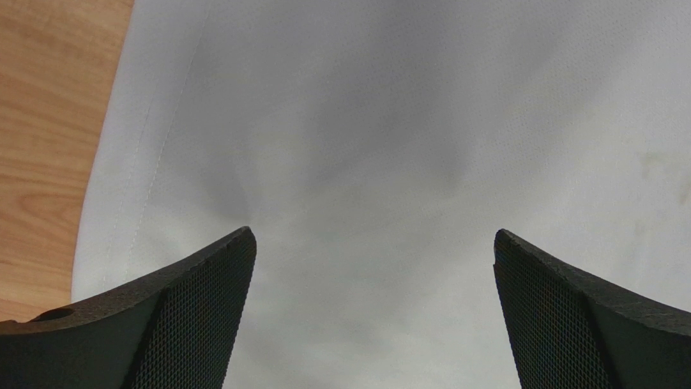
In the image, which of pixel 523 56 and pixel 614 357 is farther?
pixel 523 56

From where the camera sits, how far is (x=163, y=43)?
0.417 ft

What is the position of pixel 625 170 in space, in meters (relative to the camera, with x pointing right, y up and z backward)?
(0.126, 0.011, -0.177)

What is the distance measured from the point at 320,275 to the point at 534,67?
0.400 ft

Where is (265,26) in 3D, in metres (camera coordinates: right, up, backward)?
(-0.024, 0.051, -0.127)

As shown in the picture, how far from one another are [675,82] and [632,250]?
9.3 cm

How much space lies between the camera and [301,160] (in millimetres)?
154

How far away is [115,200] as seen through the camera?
0.154m

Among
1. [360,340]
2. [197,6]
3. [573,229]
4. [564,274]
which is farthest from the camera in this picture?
[360,340]

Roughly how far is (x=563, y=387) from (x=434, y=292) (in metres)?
0.113

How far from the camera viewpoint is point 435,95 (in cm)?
14.7

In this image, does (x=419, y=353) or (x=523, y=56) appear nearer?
(x=523, y=56)

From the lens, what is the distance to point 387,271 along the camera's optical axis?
0.192m

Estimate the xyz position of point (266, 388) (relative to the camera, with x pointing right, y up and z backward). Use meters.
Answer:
(-0.042, -0.104, -0.228)

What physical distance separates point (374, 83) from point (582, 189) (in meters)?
0.110

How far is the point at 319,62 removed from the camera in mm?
135

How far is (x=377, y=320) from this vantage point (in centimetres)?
21.0

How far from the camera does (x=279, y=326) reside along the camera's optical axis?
0.664ft

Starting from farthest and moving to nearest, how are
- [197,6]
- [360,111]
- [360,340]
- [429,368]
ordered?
[429,368] → [360,340] → [360,111] → [197,6]

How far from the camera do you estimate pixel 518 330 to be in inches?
4.68

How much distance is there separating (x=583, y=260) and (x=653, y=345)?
0.165 m

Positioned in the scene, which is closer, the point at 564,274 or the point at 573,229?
the point at 564,274

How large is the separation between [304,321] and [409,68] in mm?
129
